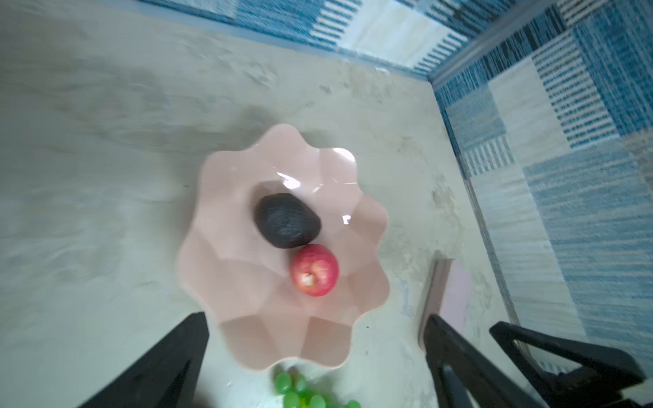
Input: is the salmon-pink fruit bowl @ 275,323 to the right of the robot's gripper? Answer yes or no.
Output: No
Input: Given a maximum fingertip travel of 34 cm, is the red apple within reach of the gripper? Answer yes or no.
Output: Yes
